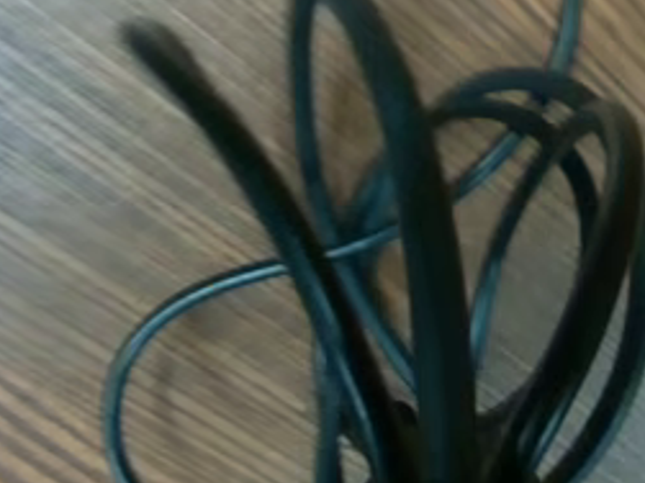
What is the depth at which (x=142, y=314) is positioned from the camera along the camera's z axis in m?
0.174

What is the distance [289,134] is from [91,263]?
4.6 cm

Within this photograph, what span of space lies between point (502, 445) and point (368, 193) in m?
0.081

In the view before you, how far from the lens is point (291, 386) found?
0.179m

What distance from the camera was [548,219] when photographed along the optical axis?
0.164 m

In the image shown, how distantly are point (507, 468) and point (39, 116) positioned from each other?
11.4 centimetres

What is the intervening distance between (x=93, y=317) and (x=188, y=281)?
0.020 m

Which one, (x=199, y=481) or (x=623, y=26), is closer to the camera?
(x=623, y=26)

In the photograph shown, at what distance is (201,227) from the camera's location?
16.7 cm

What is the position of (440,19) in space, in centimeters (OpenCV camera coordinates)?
(2.2, -4.1, 15.0)

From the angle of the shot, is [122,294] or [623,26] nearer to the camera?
[623,26]

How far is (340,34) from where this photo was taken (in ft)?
0.498

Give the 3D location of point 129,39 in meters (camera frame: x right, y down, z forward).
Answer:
(-0.033, -0.036, 0.152)

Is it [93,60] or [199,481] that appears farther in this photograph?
[199,481]

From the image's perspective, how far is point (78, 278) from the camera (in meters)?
0.171

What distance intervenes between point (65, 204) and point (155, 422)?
49 mm

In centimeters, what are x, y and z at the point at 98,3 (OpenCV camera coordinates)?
(-3.9, -4.2, 15.2)

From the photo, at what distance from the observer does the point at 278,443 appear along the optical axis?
184mm

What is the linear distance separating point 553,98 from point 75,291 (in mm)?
100

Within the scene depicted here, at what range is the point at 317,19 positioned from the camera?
0.151 metres

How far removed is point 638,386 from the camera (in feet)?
0.579
